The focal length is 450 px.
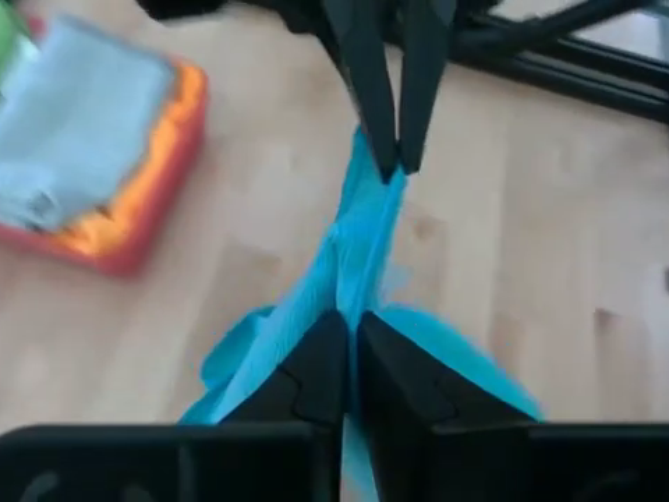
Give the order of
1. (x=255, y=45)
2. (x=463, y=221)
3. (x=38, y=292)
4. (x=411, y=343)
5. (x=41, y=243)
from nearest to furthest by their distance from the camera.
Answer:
(x=411, y=343) < (x=41, y=243) < (x=38, y=292) < (x=463, y=221) < (x=255, y=45)

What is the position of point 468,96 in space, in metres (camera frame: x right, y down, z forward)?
(0.144, -0.166, 0.494)

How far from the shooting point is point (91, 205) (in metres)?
0.297

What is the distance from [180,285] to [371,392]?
0.300 meters

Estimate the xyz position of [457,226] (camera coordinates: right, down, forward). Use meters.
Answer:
(0.113, -0.022, 0.424)

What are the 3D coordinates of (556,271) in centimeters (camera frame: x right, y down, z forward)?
(20.2, 1.8, 42.0)

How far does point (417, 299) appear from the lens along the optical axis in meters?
0.387

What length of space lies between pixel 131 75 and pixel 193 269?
0.518 ft

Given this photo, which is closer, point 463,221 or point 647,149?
point 463,221

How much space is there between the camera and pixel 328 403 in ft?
0.206

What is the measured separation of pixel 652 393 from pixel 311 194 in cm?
33.4

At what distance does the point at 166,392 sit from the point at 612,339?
0.373 m

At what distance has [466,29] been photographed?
1.659ft

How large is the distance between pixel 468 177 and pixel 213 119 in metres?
0.254

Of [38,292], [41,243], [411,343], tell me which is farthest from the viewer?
[38,292]

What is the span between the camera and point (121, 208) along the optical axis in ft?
1.013

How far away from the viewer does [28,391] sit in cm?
30.7

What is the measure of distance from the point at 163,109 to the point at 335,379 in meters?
0.335

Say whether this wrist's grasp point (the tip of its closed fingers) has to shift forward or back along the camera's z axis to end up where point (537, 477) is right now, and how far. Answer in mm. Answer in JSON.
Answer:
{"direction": "back", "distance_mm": 72}

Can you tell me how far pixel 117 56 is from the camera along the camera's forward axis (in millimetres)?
337

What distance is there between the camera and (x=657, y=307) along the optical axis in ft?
1.383

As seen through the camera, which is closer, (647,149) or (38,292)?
(38,292)

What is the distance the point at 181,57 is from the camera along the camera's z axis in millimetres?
455

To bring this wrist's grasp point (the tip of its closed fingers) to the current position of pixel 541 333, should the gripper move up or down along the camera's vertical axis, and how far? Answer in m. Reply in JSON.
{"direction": "down", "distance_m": 0.051}

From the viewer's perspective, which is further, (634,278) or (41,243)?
(634,278)

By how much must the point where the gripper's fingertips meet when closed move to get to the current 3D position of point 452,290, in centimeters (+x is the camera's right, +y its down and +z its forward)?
(9.7, 1.4, 28.6)

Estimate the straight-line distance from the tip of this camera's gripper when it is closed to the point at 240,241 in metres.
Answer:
0.286
